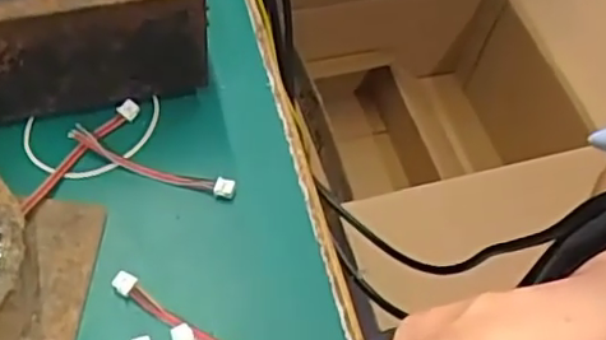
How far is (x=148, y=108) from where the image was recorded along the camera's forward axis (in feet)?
1.149

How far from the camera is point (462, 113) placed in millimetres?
1425

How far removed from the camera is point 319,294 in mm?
315

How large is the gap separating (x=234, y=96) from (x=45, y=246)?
0.111 m

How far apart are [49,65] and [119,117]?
0.141ft

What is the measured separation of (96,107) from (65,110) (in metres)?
0.014

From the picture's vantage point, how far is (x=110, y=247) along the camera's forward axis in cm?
31.2

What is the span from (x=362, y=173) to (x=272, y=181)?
0.944 m

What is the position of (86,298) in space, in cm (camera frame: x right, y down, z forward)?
(-8.5, 5.0, 30.1)

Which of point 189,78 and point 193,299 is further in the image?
point 189,78

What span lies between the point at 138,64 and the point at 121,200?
2.35 inches

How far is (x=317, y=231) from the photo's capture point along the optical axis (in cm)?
33.3

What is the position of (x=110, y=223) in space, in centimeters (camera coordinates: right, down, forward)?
(-8.0, 2.2, 31.8)

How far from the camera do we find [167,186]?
332 millimetres

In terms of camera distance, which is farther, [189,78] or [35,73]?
[189,78]

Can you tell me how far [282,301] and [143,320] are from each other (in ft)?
0.182

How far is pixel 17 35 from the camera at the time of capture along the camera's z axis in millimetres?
293

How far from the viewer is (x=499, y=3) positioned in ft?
4.003

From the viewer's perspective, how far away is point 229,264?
12.54 inches

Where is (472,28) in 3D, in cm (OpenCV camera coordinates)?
(27.9, -23.4, 126.2)
